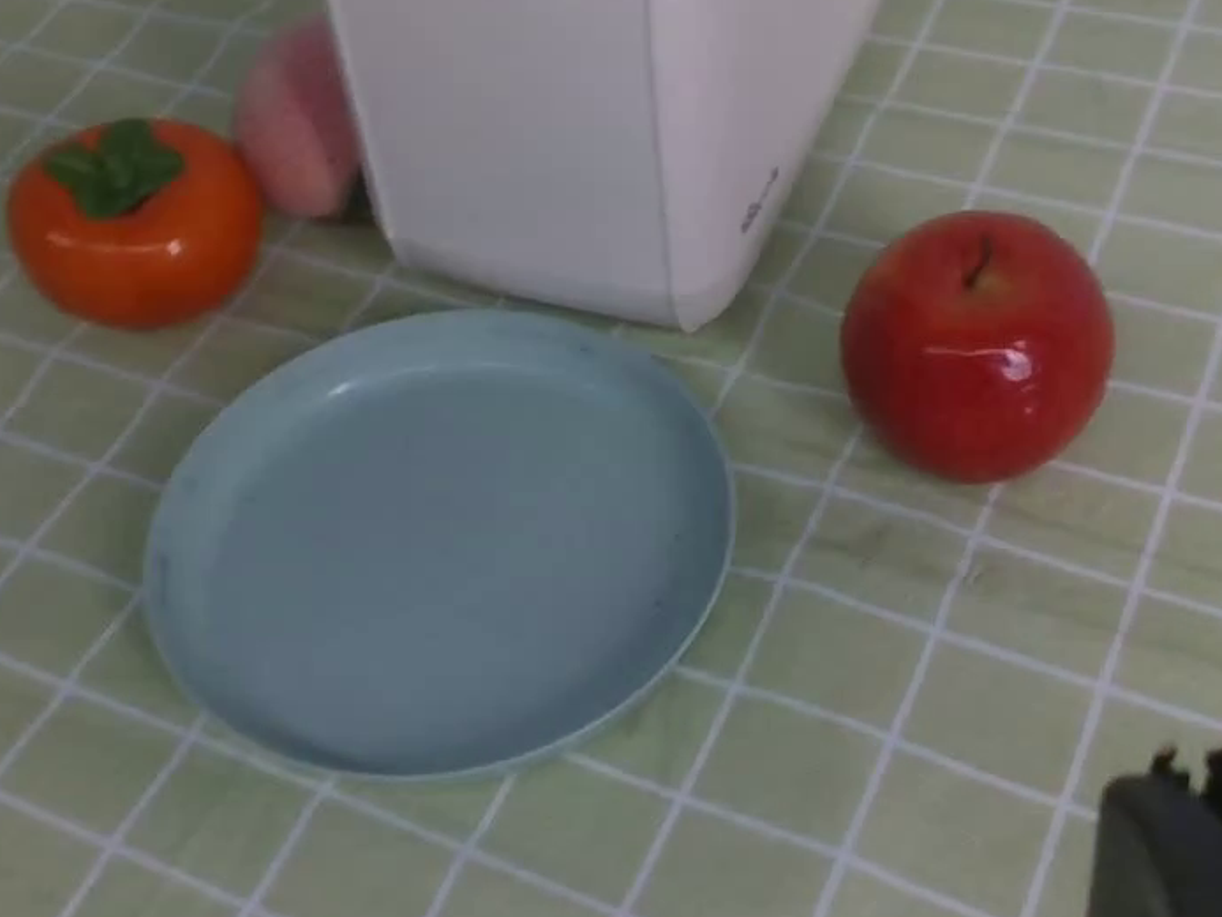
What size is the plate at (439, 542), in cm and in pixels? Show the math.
Real size: about 18.7 cm
Edge pixels: (149, 544), (730, 544)
Size in the image = 730 - 149 = 581 px
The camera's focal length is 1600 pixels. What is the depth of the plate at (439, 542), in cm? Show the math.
Depth = focal length * real size / size in the image = 1600 * 18.7 / 581 = 51.5 cm
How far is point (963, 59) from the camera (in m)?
0.655
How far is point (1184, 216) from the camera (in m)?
0.581
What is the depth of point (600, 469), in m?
0.533
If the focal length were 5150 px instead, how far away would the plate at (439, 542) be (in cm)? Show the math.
Depth = focal length * real size / size in the image = 5150 * 18.7 / 581 = 165.8 cm
